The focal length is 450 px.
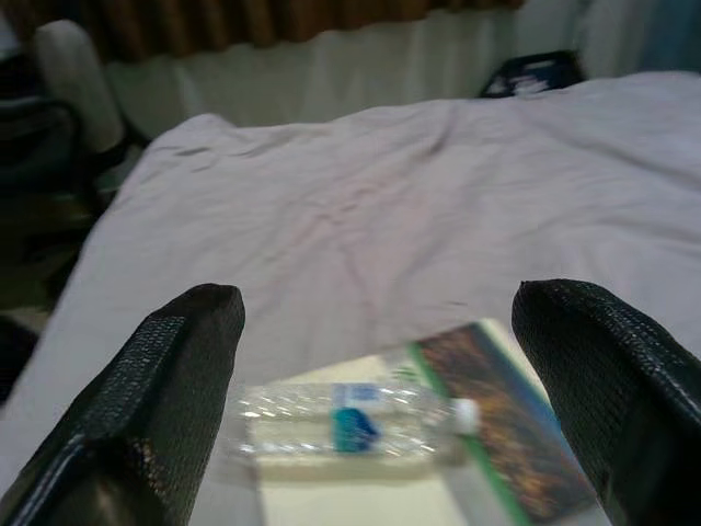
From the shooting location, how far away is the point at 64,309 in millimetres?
577

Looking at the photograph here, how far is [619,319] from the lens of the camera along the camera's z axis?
72mm

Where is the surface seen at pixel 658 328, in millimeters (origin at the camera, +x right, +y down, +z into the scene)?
(49, 10, 69)

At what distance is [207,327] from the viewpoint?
80 mm

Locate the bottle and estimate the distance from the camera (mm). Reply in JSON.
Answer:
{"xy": [351, 426], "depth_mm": 343}

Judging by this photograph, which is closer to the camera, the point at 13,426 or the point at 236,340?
the point at 236,340

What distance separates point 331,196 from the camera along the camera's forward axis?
2.447 ft

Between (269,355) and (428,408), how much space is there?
0.577 feet

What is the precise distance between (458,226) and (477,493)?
388 mm

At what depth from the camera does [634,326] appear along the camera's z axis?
7.0 cm

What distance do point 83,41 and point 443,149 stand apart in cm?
89.2

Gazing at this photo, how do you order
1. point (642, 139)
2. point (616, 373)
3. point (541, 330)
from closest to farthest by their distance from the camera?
point (616, 373) → point (541, 330) → point (642, 139)

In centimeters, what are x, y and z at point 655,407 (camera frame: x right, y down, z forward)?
(4.2, 2.0, 6.0)

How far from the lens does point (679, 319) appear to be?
465 millimetres

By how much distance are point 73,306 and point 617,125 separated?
1.013 metres

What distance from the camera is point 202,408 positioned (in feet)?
0.251

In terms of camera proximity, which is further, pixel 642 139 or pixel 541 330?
pixel 642 139

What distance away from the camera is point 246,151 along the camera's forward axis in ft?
2.993
